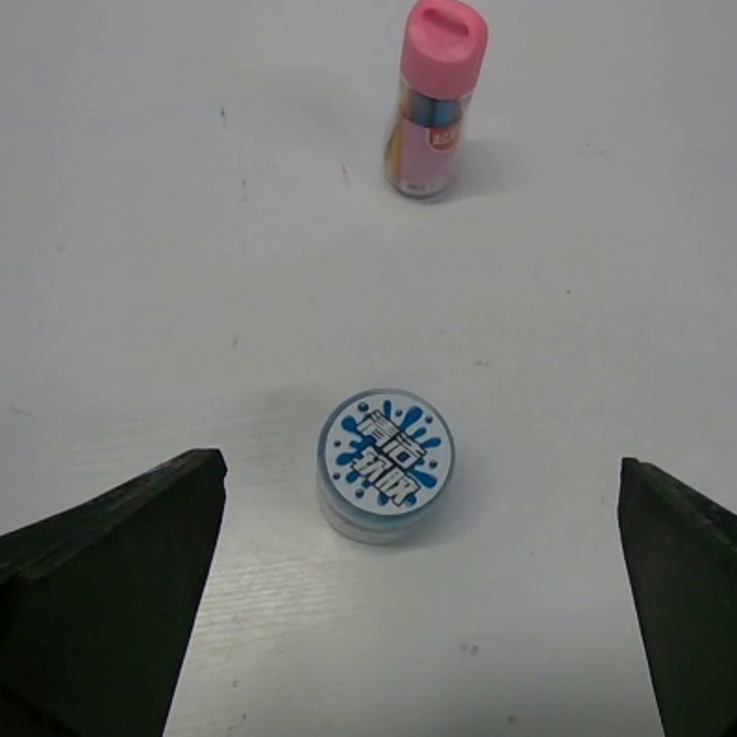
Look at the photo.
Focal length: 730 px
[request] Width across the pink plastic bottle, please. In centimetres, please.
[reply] It's about 3.7 centimeters across.
